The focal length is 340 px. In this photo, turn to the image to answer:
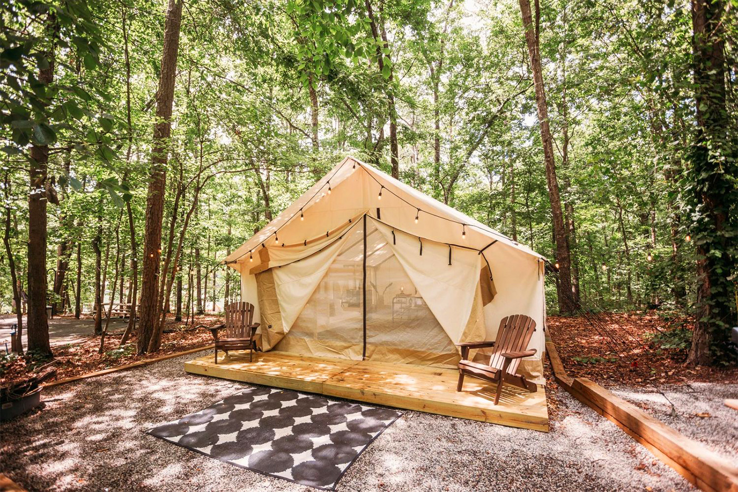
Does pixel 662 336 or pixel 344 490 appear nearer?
pixel 344 490

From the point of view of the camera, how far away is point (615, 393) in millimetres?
3428

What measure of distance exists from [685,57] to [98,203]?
9.79m

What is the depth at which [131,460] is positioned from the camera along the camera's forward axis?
2553mm

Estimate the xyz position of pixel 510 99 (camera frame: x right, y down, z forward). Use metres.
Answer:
(4.17, -4.32, 10.15)

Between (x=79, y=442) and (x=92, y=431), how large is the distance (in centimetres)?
20

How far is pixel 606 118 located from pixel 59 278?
16.8 meters

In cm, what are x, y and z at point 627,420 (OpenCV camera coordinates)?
(211, 142, 280)

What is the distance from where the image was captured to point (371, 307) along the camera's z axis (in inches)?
188

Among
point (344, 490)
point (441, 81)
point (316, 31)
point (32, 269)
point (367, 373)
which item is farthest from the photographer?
point (441, 81)

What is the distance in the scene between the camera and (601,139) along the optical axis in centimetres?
828

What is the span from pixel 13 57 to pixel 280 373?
369 cm

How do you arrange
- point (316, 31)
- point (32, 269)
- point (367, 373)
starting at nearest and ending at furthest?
point (316, 31) < point (367, 373) < point (32, 269)

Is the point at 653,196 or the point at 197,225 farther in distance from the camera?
the point at 197,225

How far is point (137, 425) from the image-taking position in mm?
3127

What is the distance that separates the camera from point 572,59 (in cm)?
938

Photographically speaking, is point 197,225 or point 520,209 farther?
point 520,209

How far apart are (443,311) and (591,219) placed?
9.13m

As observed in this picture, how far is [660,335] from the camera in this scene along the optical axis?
14.6 ft

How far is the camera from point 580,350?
206 inches

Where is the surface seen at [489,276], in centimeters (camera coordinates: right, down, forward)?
(153, 38, 436)

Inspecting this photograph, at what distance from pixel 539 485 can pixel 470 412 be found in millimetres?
989

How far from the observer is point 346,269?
16.2ft
